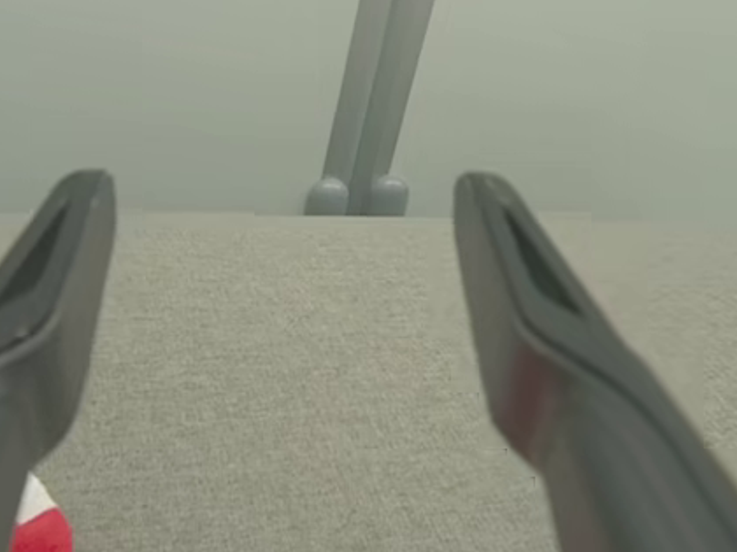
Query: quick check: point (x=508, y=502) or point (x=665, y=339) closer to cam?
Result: point (x=508, y=502)
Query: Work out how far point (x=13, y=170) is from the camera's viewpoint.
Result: 688 mm
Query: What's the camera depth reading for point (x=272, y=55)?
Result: 715 mm
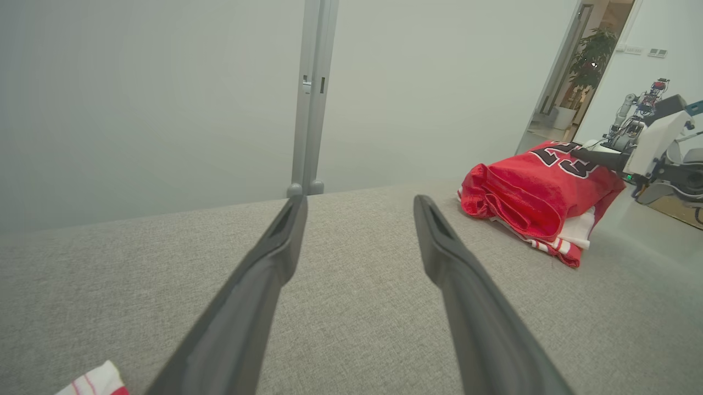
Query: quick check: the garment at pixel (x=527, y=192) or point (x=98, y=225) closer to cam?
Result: point (x=98, y=225)
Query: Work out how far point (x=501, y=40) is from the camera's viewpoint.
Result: 857 mm
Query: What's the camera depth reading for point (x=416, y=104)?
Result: 799 mm
